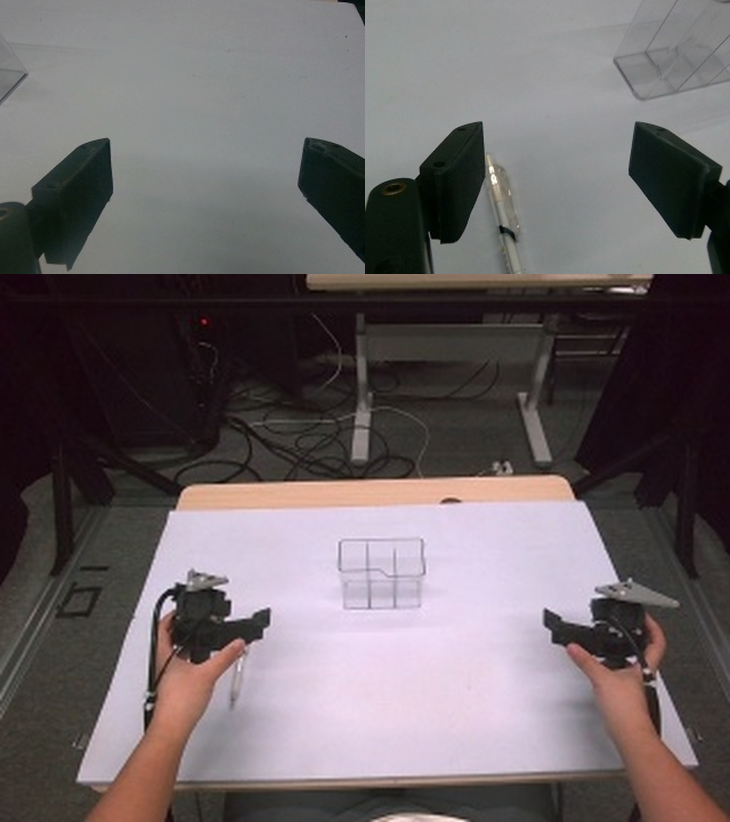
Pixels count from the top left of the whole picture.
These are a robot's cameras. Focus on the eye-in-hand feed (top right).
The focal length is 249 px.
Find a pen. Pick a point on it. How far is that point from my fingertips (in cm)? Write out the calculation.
Where the fingertips would meet: pixel (563, 141), depth ≈ 11.2 cm
Pen: pixel (501, 219), depth ≈ 17.0 cm
Forward = object depth - fingertip depth = 17.0 - 11.2 = 5.8 cm
Right of the fingertips ≈ -3.8 cm
Down from the fingertips ≈ 5.5 cm
Total distance = sqrt(forward^2 + right^2 + down^2) = sqrt(5.8^2 + (-3.8)^2 + 5.5^2) = 8.9 cm
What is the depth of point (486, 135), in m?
0.20
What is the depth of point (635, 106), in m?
0.23
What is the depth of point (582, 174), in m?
0.20
